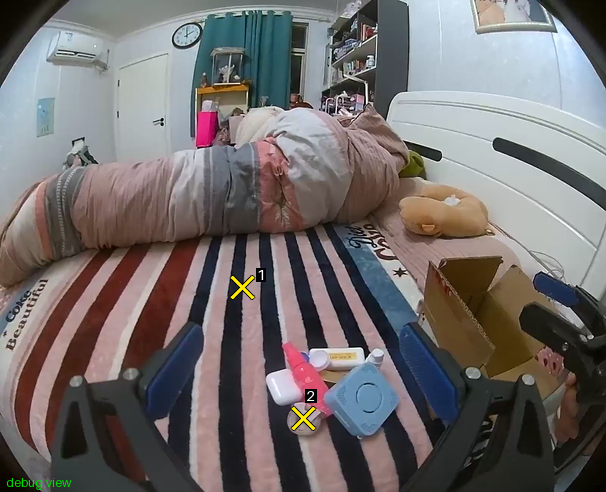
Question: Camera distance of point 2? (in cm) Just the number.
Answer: 24.5

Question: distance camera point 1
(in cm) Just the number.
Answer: 47.2

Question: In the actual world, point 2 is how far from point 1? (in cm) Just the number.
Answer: 29.6

